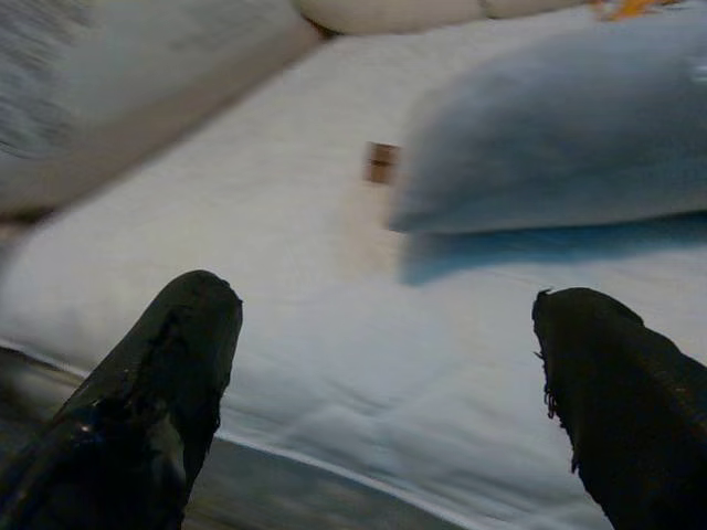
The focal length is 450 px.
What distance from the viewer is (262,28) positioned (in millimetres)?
988

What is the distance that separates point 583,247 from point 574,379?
34.5 centimetres

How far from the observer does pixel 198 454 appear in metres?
0.07

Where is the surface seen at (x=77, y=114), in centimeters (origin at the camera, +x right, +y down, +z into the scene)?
(-39.7, -21.1, 63.9)

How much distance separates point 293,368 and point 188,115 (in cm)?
62.4

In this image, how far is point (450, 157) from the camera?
347 mm

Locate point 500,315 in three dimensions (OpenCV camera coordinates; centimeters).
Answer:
(11.5, 4.3, 35.2)

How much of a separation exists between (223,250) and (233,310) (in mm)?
413

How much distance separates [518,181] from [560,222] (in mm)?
60

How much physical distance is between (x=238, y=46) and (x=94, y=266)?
1.995ft

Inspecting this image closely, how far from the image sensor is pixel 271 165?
2.118ft

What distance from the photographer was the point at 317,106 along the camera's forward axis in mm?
820

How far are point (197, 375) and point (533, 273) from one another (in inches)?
13.82

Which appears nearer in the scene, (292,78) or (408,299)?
(408,299)

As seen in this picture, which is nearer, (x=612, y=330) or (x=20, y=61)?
(x=612, y=330)

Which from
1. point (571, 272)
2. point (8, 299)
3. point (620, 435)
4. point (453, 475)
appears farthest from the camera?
point (8, 299)

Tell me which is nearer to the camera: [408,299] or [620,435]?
[620,435]

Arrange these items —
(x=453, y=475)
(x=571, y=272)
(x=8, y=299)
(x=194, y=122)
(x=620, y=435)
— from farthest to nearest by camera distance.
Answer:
(x=194, y=122) → (x=8, y=299) → (x=571, y=272) → (x=453, y=475) → (x=620, y=435)

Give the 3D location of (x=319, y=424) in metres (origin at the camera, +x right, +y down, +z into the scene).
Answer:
(-0.027, 0.126, 0.345)

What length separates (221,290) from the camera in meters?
0.10

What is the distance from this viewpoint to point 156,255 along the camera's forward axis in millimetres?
506

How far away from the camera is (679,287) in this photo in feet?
1.11

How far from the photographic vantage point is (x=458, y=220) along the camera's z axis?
35.8cm
